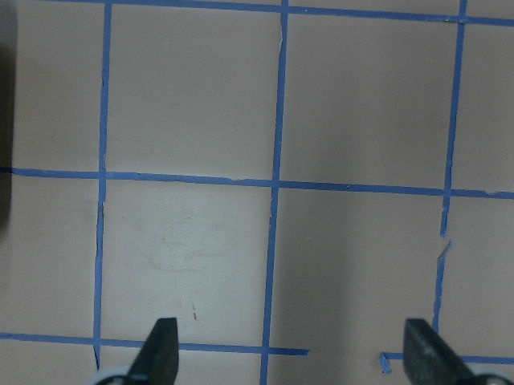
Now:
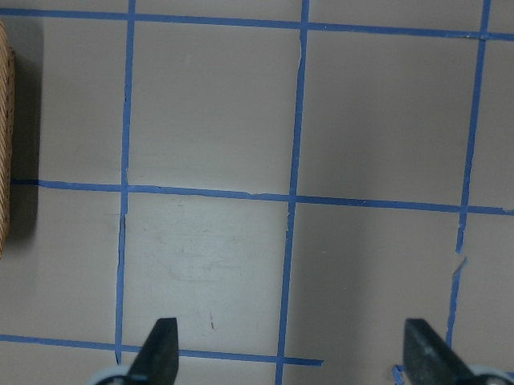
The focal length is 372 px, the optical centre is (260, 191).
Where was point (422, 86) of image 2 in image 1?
[403, 69]
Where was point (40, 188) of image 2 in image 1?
[14, 176]
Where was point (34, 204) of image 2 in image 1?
[7, 192]
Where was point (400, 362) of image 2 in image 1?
[388, 350]
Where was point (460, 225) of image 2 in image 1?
[444, 209]
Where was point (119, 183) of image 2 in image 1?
[96, 170]
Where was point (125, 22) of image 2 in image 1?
[102, 4]
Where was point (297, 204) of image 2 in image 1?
[280, 189]
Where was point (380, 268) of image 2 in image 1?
[365, 253]
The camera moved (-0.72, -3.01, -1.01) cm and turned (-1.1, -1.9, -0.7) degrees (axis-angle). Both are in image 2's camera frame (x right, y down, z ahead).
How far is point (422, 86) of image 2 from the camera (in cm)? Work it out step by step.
Same point in image 1: (403, 69)
Lens distortion: small
Without the rotation = (403, 69) rotated by (1.1, 1.9, 0.7) degrees = (420, 61)
Disparity in y = 61 - 86 = -25 px
Pixels from centre = 61 - 191 = -130 px
Depth = (focal length * move down - pixels from centre * move ahead) / disparity = (372 * (-3.01) - (-130) * (-1.01)) / (-25) = (-1119.72 - 131.3) / (-25) = -1251.02 / (-25) = 50.0 cm
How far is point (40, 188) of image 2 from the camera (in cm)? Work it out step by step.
Same point in image 1: (14, 176)
Lens distortion: small
Without the rotation = (14, 176) rotated by (1.1, 1.9, 0.7) degrees = (31, 166)
Disparity in y = 166 - 188 = -22 px
Pixels from centre = 166 - 191 = -25 px
Depth = (focal length * move down - pixels from centre * move ahead) / disparity = (372 * (-3.01) - (-25) * (-1.01)) / (-22) = (-1119.72 - 25.25) / (-22) = -1144.97 / (-22) = 52.0 cm
